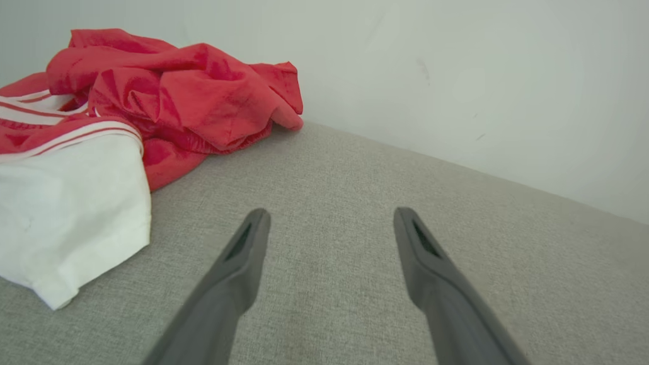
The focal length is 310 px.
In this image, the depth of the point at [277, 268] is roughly 20.9 cm.
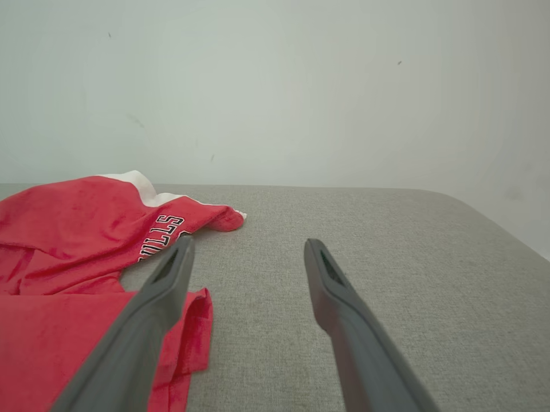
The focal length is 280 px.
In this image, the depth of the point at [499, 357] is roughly 21.0 cm.
